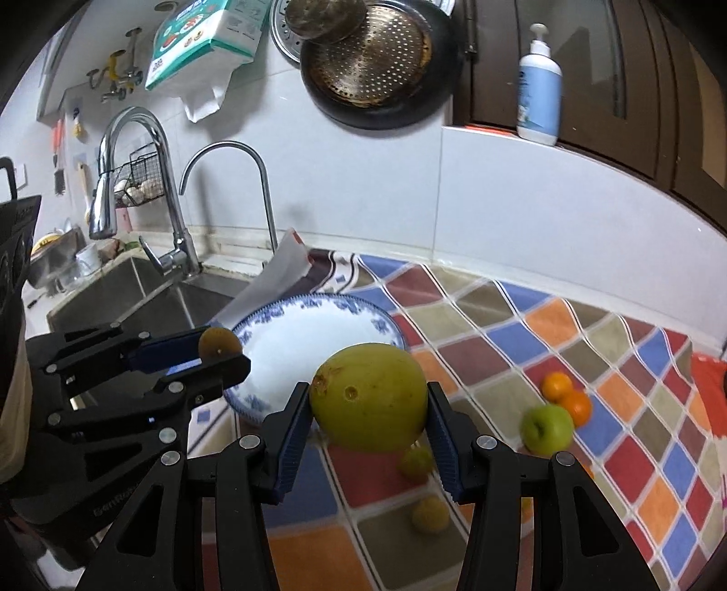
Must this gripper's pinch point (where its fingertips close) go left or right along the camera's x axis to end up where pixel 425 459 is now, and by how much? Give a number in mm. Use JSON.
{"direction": "right", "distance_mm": 43}

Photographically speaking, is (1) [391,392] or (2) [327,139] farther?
(2) [327,139]

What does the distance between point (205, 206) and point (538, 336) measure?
70.1 centimetres

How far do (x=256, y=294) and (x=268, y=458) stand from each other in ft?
1.096

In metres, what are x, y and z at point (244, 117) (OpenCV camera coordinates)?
(-0.222, -0.351, 0.379)

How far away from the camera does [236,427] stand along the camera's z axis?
0.234 metres

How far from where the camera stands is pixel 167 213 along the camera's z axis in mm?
610

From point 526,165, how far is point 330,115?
28.0cm

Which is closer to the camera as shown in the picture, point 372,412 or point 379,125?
point 372,412

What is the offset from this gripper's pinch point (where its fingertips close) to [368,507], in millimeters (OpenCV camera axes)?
(-1, 115, 51)

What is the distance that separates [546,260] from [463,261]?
0.130 meters

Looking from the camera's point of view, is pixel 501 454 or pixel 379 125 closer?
pixel 501 454

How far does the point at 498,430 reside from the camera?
0.231 m

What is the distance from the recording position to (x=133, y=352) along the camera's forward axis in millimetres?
109

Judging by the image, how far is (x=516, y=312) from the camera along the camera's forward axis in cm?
36.5

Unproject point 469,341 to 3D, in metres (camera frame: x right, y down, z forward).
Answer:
(0.127, 0.036, 0.334)

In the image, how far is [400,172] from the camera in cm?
36.0

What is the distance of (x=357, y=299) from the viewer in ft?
1.270

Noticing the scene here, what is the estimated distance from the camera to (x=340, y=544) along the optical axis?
154 mm

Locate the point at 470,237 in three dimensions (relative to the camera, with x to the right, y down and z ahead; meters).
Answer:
(0.149, -0.108, 0.377)

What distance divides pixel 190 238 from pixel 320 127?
0.357m

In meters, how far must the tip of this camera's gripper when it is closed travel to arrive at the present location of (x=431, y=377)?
0.177

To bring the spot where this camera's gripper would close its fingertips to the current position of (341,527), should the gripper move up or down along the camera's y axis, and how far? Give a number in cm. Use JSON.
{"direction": "down", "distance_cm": 12.5}

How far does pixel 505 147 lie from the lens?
0.932ft

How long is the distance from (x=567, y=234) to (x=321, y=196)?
1.260ft

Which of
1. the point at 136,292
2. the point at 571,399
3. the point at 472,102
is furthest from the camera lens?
the point at 136,292

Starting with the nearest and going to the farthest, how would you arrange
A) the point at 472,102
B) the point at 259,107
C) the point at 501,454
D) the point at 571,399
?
the point at 501,454, the point at 571,399, the point at 472,102, the point at 259,107
